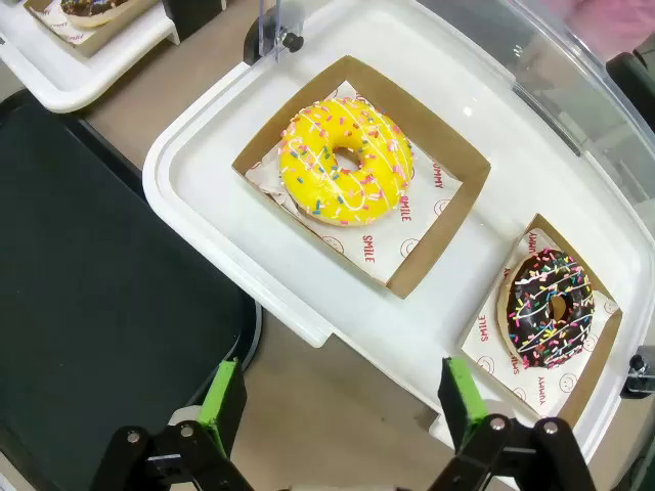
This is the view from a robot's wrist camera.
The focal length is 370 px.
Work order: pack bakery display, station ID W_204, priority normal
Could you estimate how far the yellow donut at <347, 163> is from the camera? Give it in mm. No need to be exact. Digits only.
254
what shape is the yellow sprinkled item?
ring with a center hole
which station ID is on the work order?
The station ID is W_204.
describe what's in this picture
A gripper with green-lined fingers is above a table with frosted donuts in cardboard boxes on white trays, next to a black tray.
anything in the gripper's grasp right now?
no, nothing
